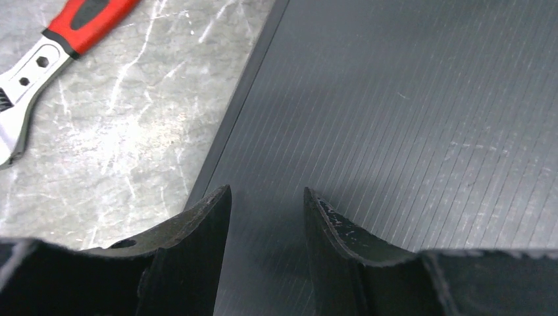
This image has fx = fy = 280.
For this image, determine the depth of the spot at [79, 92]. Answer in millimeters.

245

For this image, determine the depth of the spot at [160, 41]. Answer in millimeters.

259

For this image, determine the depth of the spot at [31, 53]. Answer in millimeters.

226

